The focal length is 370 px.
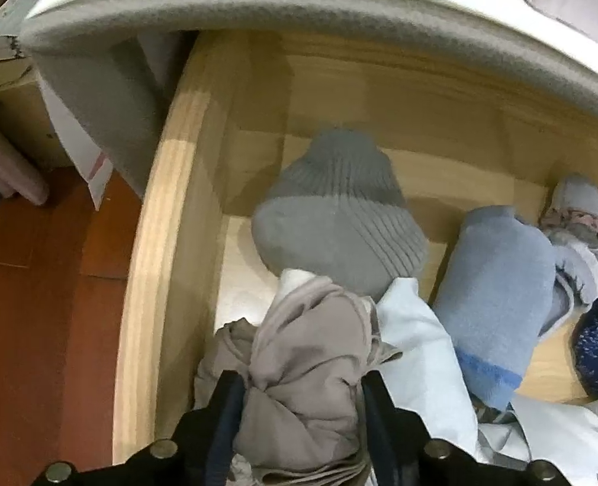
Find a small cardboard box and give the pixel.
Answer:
[9,92]

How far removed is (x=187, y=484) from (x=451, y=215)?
0.646ft

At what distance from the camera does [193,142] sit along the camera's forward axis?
131 millimetres

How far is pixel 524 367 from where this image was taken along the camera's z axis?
14.5 centimetres

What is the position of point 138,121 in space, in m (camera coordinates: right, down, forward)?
(-0.065, -0.051, 0.135)

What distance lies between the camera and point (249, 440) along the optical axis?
101 mm

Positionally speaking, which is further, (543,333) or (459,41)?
(543,333)

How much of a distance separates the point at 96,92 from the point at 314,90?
0.150 m

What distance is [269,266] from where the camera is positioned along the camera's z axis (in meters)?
0.173

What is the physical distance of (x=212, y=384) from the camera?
0.139 metres

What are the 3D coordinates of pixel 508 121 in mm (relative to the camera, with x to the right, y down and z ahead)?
(156, -95, 230)

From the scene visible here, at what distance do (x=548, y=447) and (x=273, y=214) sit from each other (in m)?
0.168

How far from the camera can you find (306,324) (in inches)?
4.59

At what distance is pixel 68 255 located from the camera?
507 mm

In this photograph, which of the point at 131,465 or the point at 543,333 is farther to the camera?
the point at 543,333

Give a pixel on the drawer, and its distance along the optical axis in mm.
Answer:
(140, 300), 111 mm

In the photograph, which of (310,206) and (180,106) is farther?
(310,206)

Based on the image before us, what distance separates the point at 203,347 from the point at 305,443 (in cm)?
8.7

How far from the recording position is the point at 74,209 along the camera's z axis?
529 millimetres
